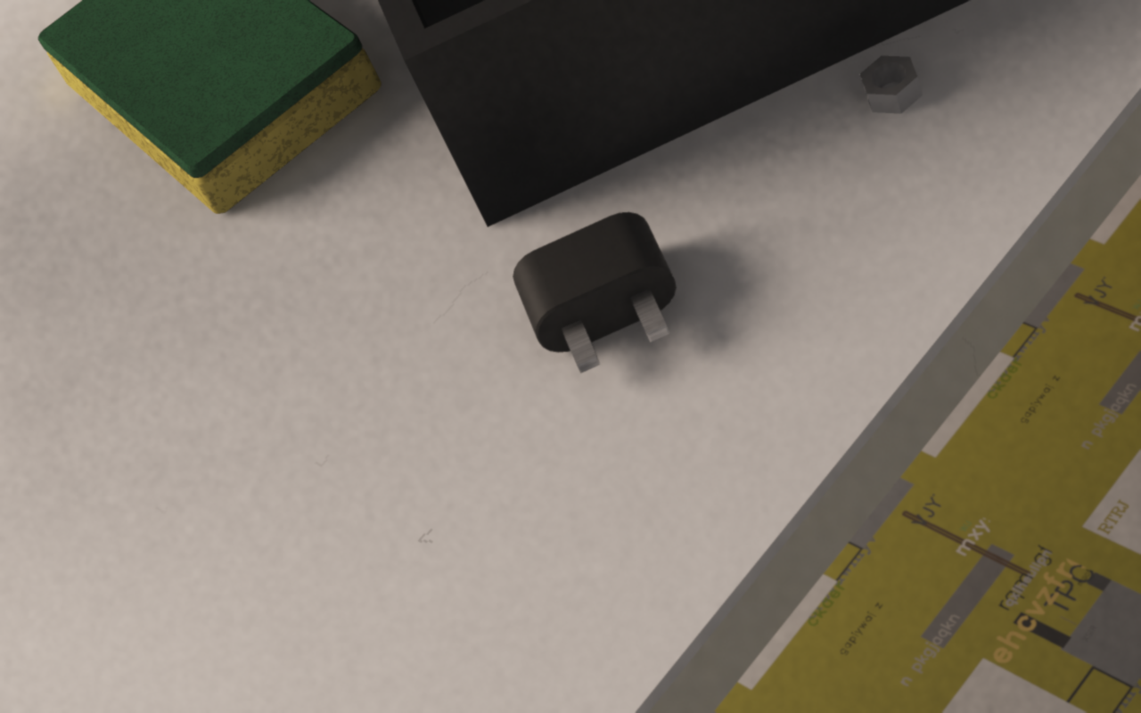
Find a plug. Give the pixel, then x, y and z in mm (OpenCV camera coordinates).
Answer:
(595, 286), at (7, -20, 690)

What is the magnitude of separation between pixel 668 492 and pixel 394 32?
0.526 feet

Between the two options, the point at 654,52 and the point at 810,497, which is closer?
the point at 810,497

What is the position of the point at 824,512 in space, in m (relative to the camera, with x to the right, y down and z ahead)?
(0.069, 0.043, 0.652)

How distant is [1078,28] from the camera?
0.72m

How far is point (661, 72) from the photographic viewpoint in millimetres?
727

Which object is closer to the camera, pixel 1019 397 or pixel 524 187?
pixel 524 187

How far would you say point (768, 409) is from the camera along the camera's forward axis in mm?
670

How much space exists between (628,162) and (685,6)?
0.192 ft

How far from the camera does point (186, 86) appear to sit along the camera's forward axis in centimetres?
79.8

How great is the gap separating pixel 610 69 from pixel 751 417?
122 millimetres

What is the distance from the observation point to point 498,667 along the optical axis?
0.64 meters

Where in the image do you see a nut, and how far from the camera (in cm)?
(888, 75), 73.2 cm

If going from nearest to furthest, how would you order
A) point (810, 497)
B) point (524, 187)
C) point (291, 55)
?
point (810, 497) → point (524, 187) → point (291, 55)

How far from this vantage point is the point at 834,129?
0.73 meters

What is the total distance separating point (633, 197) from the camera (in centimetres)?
73.7

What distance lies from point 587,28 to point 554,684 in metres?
0.20

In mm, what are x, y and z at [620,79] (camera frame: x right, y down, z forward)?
(15, -84, 724)

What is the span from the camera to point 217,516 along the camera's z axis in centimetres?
70.8
